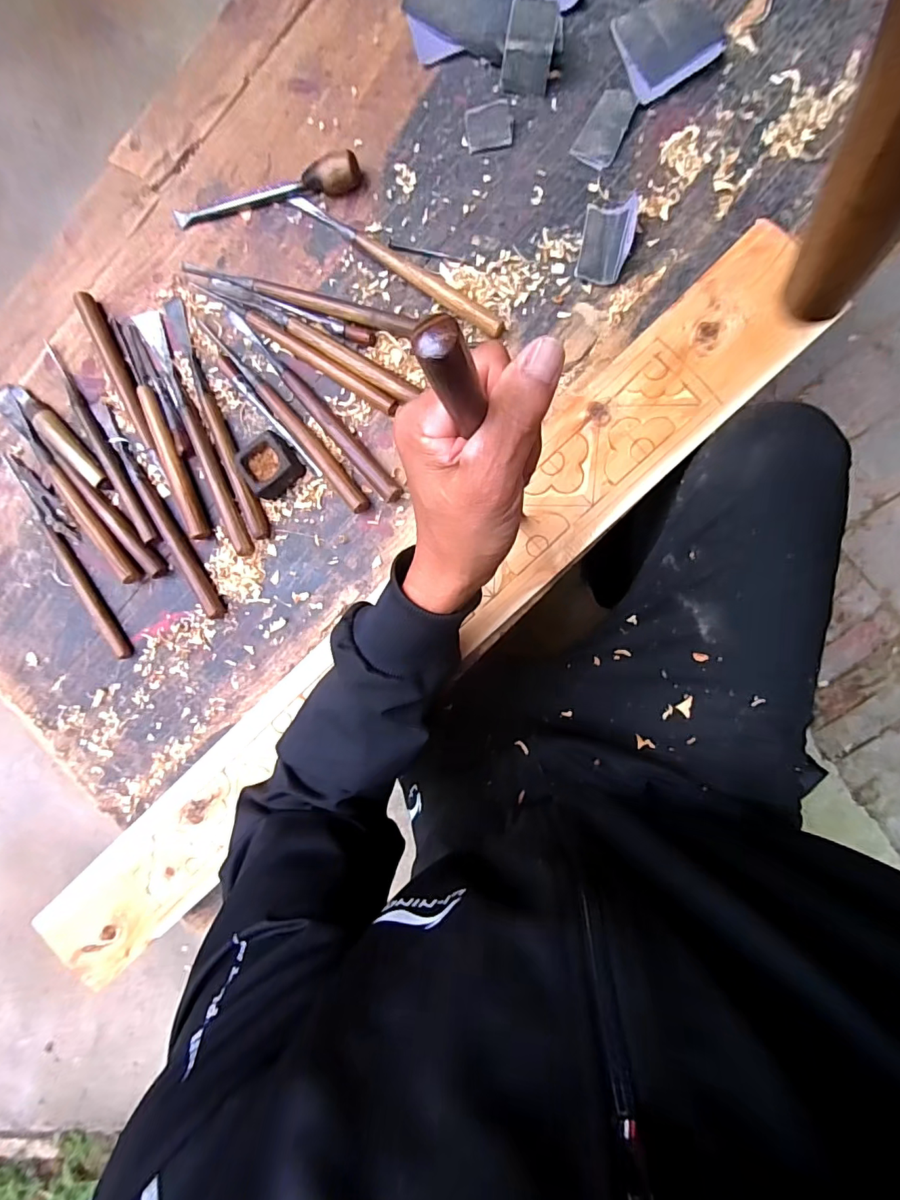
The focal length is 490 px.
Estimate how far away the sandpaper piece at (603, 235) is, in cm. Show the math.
Edges: (630, 197), (613, 285)
Actual span ≈ 7.6 cm
Span in pixels = √((630 − 613)² + (285 − 197)²) = 90 px
Depth = focal length × actual span / span in pixels = 490 × 7.6 / 90 = 41.4 cm
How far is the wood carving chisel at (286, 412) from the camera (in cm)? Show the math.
Edges: (197, 321), (367, 509)
Actual span ≈ 24.0 cm
Span in pixels = √((367 − 197)² + (509 − 321)²) = 253 px
Depth = focal length × actual span / span in pixels = 490 × 24.0 / 253 = 46.5 cm
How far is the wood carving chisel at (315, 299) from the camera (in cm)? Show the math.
Edges: (182, 271), (415, 329)
Actual span ≈ 22.5 cm
Span in pixels = √((415 − 182)² + (329 − 271)²) = 240 px
Depth = focal length × actual span / span in pixels = 490 × 22.5 / 240 = 45.9 cm
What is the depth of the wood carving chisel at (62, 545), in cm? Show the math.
Edges: (13, 455), (122, 659)
Actual span ≈ 24.3 cm
Span in pixels = √((122 − 13)² + (659 − 455)²) = 231 px
Depth = focal length × actual span / span in pixels = 490 × 24.3 / 231 = 51.5 cm
